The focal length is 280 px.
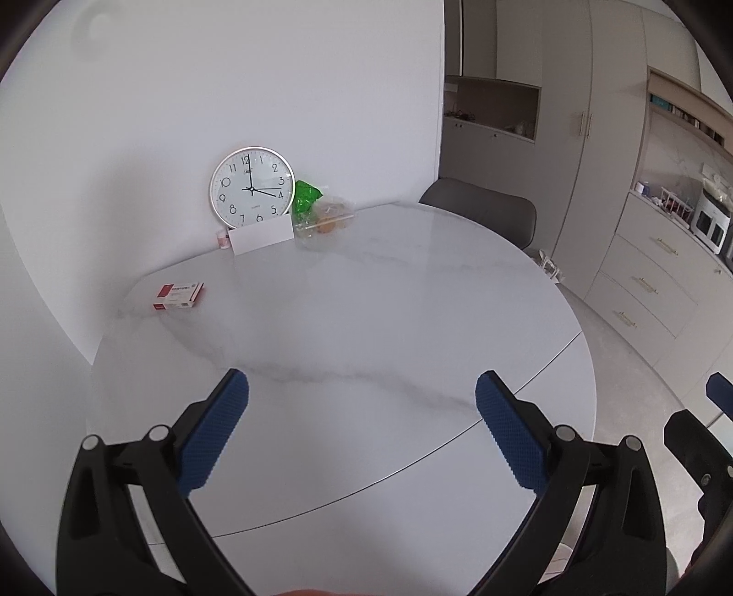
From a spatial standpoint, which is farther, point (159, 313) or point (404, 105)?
point (404, 105)

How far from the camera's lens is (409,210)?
98.5cm

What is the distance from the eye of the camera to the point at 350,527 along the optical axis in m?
0.285

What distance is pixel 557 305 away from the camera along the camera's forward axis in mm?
594

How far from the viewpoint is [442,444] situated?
37.5 cm

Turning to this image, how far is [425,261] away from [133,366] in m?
0.773

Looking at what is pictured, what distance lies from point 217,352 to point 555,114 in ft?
7.340

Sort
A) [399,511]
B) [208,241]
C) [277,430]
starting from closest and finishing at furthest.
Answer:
[399,511]
[277,430]
[208,241]

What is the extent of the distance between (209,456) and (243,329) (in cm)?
52.2

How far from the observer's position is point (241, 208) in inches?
29.30

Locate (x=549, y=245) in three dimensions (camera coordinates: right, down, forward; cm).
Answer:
(143.1, -40.2, 177.8)

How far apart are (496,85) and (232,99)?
222.6 centimetres

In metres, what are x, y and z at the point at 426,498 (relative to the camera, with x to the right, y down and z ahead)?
(0.090, 0.278, 0.313)

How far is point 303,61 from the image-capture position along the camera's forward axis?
58.2 centimetres

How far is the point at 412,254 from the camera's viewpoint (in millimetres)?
757

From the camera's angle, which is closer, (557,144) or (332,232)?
(332,232)

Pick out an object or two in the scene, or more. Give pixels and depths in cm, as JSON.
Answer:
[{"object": "grey chair", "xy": [481, 209], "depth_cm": 96.8}, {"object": "white card", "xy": [262, 235], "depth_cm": 77.8}, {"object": "round white marble table", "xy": [367, 321], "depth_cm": 57.2}, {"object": "green wrapper", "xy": [305, 196], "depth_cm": 82.7}, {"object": "wall clock", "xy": [252, 187], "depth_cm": 73.2}]

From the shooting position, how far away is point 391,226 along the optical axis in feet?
2.891
